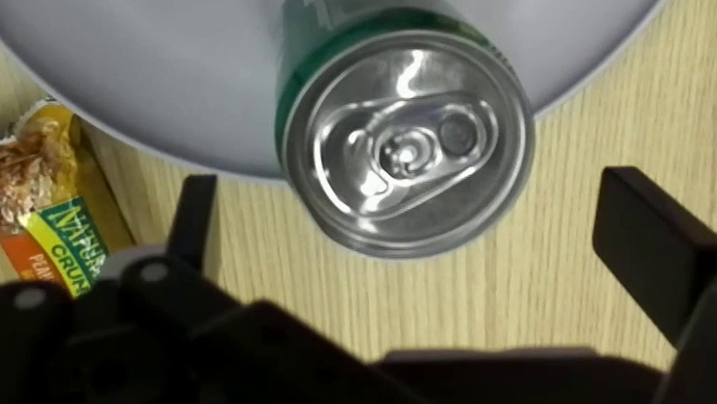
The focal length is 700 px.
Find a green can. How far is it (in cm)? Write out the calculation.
Pixel: (405, 123)
Edges: (301, 198), (471, 27)
Size in pixels = sqrt((471 - 301)^2 + (198 - 27)^2) = 241 px
True size: about 5.2 cm
Depth = focal length * true size / size in pixels = 700 * 5.2 / 241 = 15.1 cm
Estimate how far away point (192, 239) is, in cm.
12.7
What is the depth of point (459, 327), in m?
0.296
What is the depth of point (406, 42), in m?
0.143
